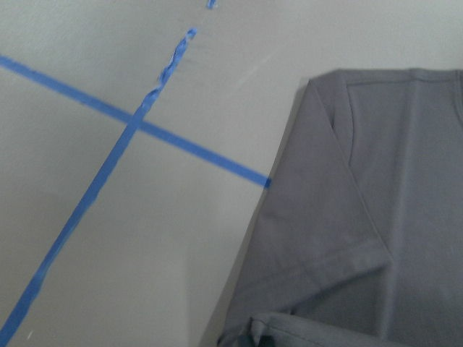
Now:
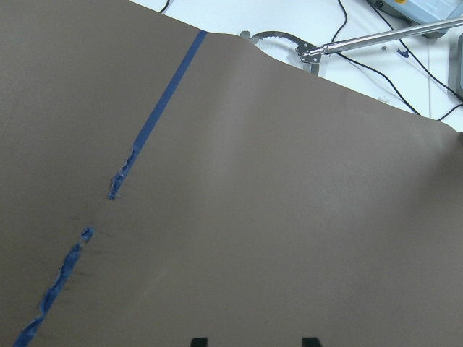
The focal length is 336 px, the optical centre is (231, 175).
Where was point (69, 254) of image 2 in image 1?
[178, 46]
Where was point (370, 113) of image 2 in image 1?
out of view
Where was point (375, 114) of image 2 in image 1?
out of view
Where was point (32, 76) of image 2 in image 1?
out of view
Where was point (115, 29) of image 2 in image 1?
out of view
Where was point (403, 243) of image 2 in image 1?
out of view
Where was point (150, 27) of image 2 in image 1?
out of view
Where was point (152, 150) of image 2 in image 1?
out of view
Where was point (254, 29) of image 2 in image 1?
out of view
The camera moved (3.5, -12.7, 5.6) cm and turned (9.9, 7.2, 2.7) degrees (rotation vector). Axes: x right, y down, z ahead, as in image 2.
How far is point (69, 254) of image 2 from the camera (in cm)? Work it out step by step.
Same point in image 1: (178, 46)
Lens distortion: small
Corrected for the turn = (178, 46) rotated by (-9.9, -7.2, -2.7) degrees = (133, 110)
Disparity in y = 110 - 254 = -144 px
Pixels from centre = 110 - 175 = -65 px
Depth = (focal length * move down - pixels from centre * move ahead) / disparity = (336 * (-12.7) - (-65) * 5.6) / (-144) = (-4267.2 - (-364)) / (-144) = -3903.2 / (-144) = 27.1 cm
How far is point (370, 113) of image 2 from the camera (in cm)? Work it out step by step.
Same point in image 1: out of view, so can't triangulate
Estimated depth: about 43.1 cm
